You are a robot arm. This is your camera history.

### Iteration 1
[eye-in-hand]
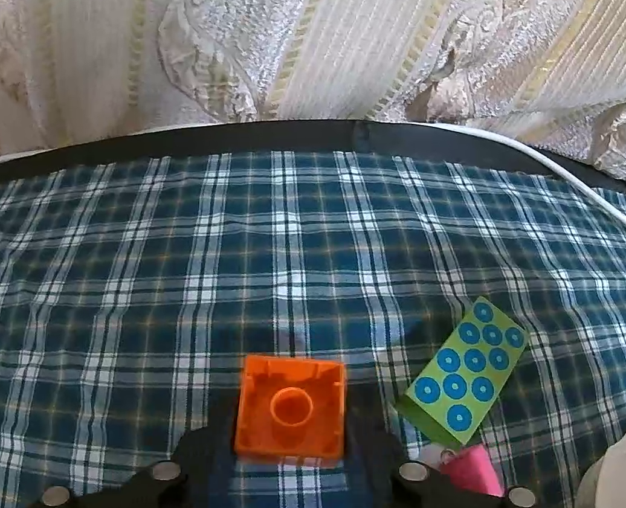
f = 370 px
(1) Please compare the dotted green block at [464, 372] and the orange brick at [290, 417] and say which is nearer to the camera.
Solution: the orange brick

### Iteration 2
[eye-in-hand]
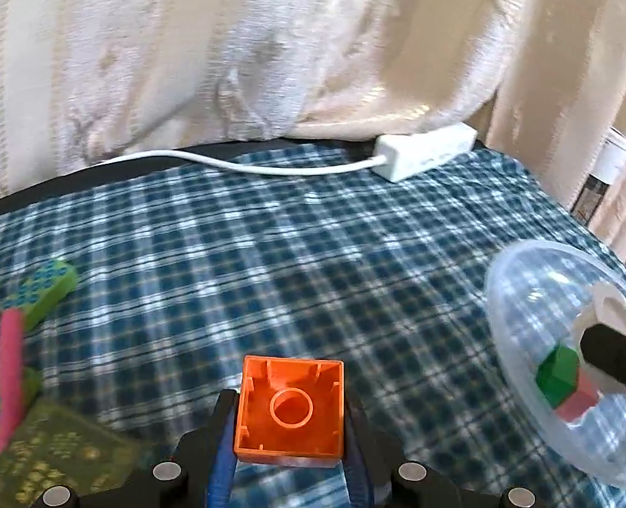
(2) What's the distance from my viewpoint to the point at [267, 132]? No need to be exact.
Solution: about 39 centimetres

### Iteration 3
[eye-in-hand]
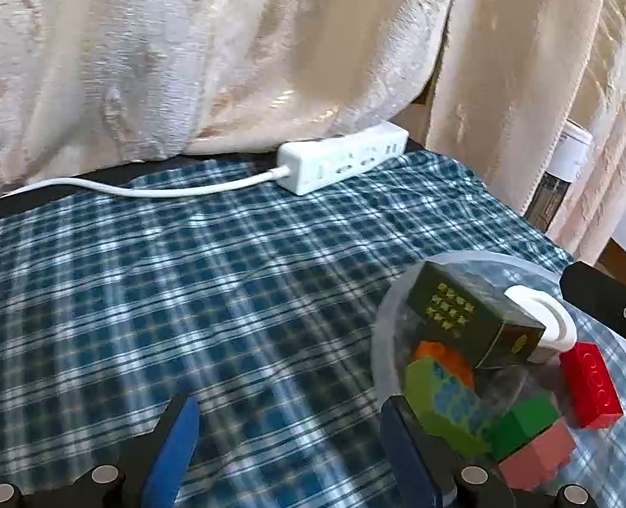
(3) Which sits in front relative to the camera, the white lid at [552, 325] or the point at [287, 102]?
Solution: the white lid at [552, 325]
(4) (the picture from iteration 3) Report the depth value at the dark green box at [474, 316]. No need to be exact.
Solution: about 18 centimetres

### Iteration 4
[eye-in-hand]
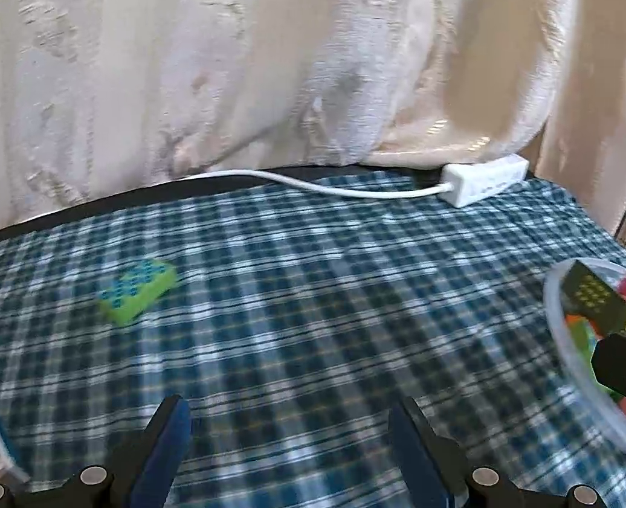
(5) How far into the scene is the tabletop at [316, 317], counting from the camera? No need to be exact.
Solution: about 26 centimetres
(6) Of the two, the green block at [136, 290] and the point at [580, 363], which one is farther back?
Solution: the green block at [136, 290]
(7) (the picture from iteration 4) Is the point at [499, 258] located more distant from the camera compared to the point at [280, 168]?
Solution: no
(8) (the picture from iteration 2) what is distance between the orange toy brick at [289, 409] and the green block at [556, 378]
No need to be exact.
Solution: about 18 centimetres
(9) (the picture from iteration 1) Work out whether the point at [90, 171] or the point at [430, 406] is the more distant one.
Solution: the point at [90, 171]
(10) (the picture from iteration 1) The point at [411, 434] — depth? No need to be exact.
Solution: about 12 centimetres
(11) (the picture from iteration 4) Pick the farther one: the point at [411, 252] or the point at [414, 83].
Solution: the point at [414, 83]
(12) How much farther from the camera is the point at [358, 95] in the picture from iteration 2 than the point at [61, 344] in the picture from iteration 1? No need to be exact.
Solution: 28 centimetres
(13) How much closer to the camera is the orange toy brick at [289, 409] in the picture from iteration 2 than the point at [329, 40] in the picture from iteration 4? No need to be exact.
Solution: 20 centimetres
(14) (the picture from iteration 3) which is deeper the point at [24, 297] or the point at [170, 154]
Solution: the point at [170, 154]
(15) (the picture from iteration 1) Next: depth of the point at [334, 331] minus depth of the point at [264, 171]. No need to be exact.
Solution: about -7 centimetres
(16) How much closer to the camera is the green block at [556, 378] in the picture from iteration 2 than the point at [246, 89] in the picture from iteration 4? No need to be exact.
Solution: 17 centimetres
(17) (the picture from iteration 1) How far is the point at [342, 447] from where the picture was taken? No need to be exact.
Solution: about 10 centimetres
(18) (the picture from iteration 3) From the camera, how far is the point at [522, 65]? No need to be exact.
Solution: about 42 centimetres
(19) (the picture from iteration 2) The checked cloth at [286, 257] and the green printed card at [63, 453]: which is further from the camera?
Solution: the checked cloth
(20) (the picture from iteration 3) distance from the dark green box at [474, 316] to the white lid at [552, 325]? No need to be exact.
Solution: about 11 centimetres
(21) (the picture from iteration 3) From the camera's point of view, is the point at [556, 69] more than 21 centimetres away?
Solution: yes
